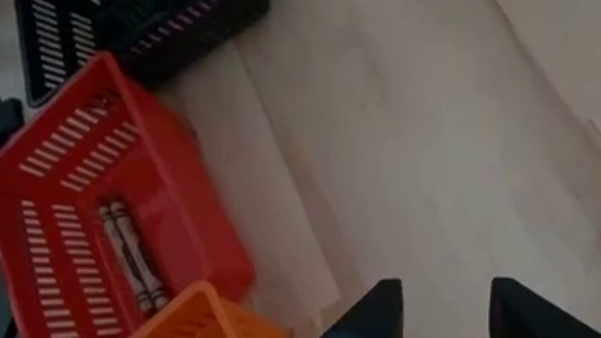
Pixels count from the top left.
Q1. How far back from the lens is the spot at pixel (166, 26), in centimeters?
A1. 32.6 cm.

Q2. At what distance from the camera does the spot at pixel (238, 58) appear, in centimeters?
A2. 35.1 cm.

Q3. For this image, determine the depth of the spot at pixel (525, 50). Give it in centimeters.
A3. 25.7 cm.

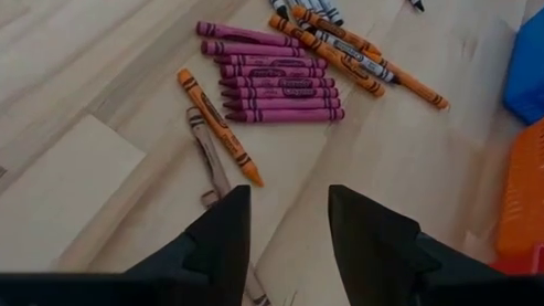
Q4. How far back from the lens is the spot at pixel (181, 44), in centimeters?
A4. 24.5 cm.

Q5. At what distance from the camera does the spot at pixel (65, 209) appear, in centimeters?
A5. 18.8 cm.

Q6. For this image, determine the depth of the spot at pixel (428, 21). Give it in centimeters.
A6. 36.2 cm.

